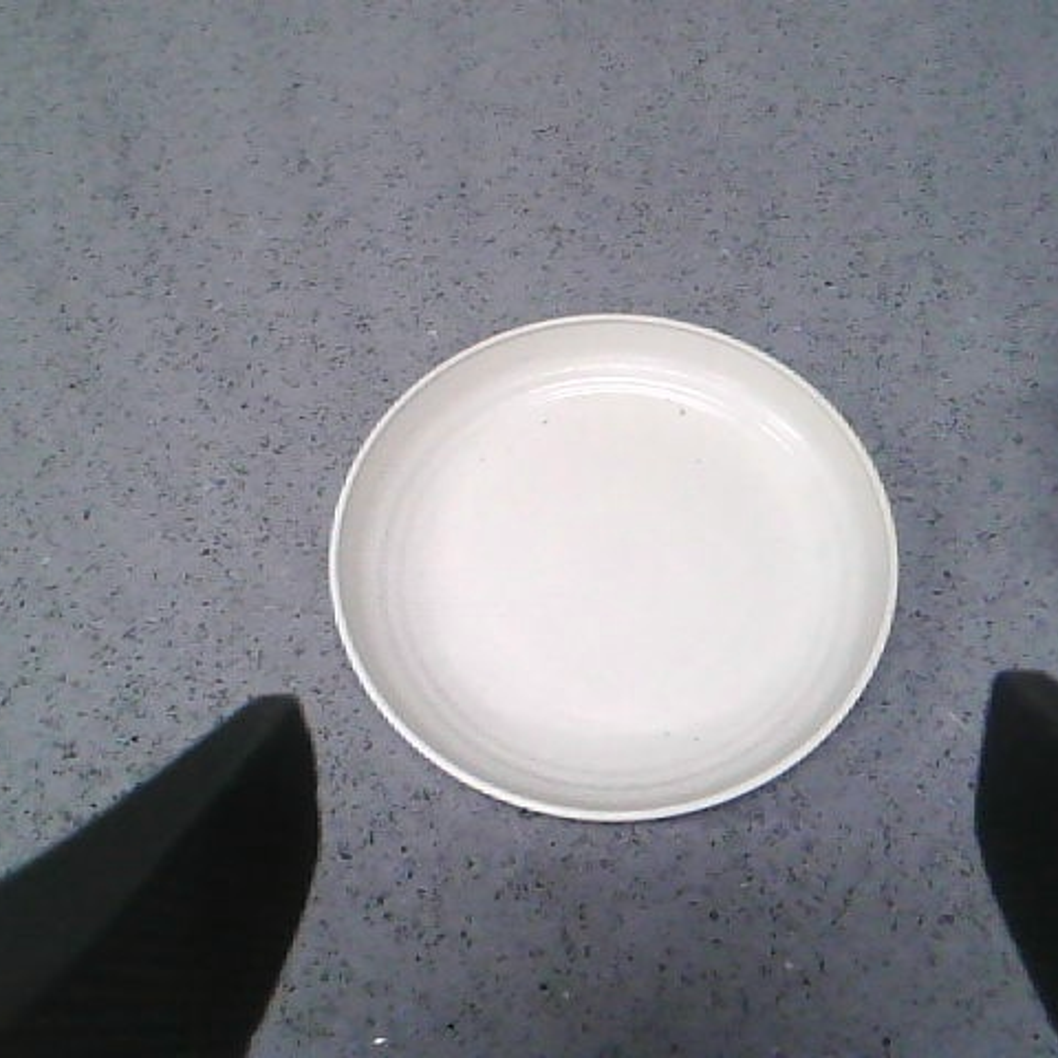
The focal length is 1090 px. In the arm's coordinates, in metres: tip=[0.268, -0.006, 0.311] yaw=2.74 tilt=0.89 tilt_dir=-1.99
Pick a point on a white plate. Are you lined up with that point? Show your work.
White plate: at (616, 563)
Where the gripper would land, going straight down: (613, 978)
Offset right in the image ~ 0.000 m
Offset up in the image ~ 0.137 m
Image right, in the arm's axes = (cos(yaw), sin(yaw)) = (cos(2.74), sin(2.74)) = (-0.920, 0.391)
Image up, in the arm's axes = (-sin(yaw), cos(yaw)) = (-0.391, -0.920)
Move = offset right * image right + offset up * image up = 0.000 * (-0.920, 0.391) + 0.137 * (-0.391, -0.920) = (-0.054, -0.126) m
New position = tip + move = (0.268, -0.006) + (-0.054, -0.126) = (0.214, -0.132) m
Distance to move = sqrt((-0.054)**2 + (-0.126)**2) = 0.137 m
Lined up (within 0.02 m)? 0.137 >= 0.02, so no
